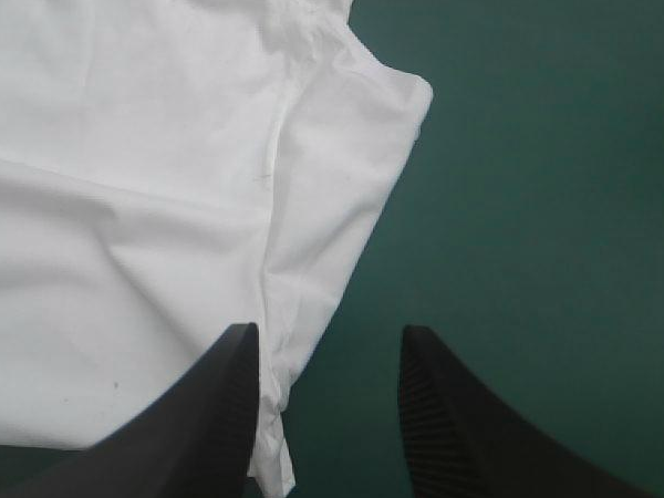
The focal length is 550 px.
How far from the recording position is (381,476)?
0.32 meters

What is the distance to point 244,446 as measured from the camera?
0.351ft

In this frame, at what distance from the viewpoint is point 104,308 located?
1.038ft

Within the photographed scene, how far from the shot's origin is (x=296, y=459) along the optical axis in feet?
1.05

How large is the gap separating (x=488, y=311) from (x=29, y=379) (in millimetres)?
267

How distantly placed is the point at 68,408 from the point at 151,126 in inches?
6.60

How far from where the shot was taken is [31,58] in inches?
12.70

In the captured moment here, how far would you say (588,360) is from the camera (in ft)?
1.10

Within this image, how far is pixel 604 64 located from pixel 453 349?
0.20 m

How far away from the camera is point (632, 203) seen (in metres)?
0.34

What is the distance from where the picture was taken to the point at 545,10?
347 millimetres

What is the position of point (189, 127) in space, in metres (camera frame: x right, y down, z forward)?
(-0.086, -0.073, 0.326)

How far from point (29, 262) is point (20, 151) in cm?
6.6

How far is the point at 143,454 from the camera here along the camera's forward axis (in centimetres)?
7.2

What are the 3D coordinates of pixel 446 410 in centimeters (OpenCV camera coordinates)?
(1.8, 2.5, 8.7)

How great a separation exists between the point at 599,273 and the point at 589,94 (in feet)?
0.37

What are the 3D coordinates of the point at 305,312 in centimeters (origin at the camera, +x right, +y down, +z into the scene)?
(-1.5, 3.7, 32.1)

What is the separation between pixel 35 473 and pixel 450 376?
11.83 inches
